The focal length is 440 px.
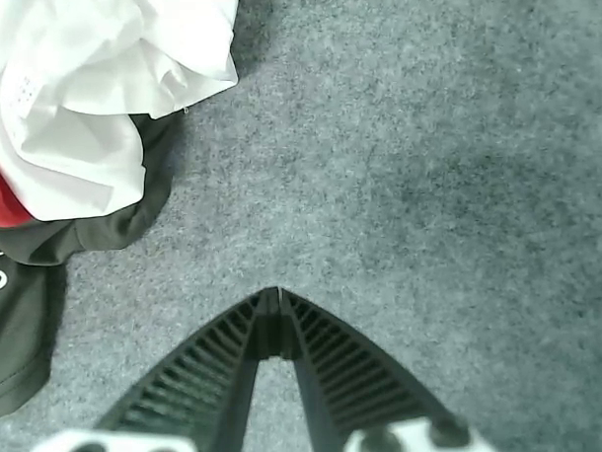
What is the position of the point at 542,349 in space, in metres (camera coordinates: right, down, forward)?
(0.110, 0.056, 0.203)

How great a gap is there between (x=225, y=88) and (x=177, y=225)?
7.4 cm

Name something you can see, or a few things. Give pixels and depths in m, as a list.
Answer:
- dark shirt (90, 224): 0.212 m
- white shirt (100, 75): 0.168 m

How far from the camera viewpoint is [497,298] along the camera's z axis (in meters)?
0.206

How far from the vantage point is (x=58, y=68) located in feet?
0.489

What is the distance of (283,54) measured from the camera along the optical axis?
0.727ft

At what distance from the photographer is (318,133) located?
0.219 metres

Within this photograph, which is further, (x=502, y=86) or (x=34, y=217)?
(x=502, y=86)

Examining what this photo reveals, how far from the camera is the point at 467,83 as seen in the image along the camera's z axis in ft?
0.686

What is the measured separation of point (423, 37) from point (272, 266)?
5.20 inches

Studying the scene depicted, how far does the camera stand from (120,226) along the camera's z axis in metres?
0.214

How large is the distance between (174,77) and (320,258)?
10.6 cm

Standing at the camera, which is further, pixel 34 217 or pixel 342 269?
pixel 342 269

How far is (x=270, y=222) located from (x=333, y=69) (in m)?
0.081

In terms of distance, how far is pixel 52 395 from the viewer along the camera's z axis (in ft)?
0.782

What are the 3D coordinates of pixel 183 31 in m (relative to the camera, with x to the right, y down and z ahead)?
(-0.048, -0.079, 0.182)

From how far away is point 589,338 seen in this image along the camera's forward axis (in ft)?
0.657
